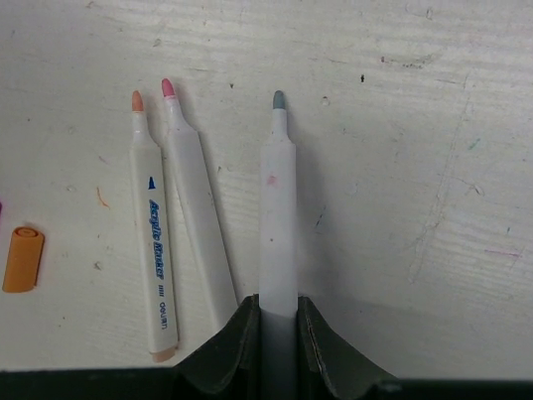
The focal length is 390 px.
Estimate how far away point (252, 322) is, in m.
0.115
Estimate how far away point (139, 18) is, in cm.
14.0
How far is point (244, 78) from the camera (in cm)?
13.8
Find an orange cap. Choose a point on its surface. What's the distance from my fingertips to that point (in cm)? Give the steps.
Where the fingertips would meet: at (279, 291), depth ≈ 14.9 cm
Orange cap: at (27, 240), depth ≈ 17.3 cm
Forward = object depth - fingertip depth = 17.3 - 14.9 = 2.4 cm
Right of the fingertips ≈ -11.3 cm
Down from the fingertips ≈ -2.0 cm
Straight-line distance = √(forward² + right² + down²) = √(2.4² + (-11.3)² + (-2.0)²) = 11.7 cm
